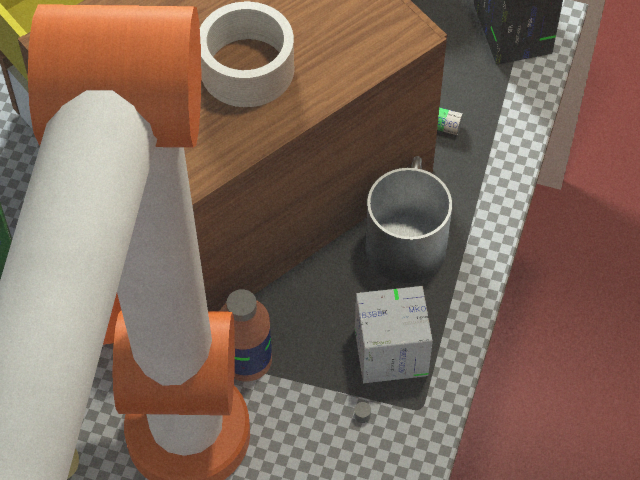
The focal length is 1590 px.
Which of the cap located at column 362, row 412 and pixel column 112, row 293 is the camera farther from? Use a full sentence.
In this photo, of the cap located at column 362, row 412 and pixel column 112, row 293, the more distant one is the cap located at column 362, row 412.
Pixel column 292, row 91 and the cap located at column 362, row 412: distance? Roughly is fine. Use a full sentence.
The 3D distance between pixel column 292, row 91 and the cap located at column 362, row 412 comes to 1 foot.
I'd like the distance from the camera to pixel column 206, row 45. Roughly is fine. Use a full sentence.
Relative to the camera, pixel column 206, row 45 sits at a depth of 5 feet.
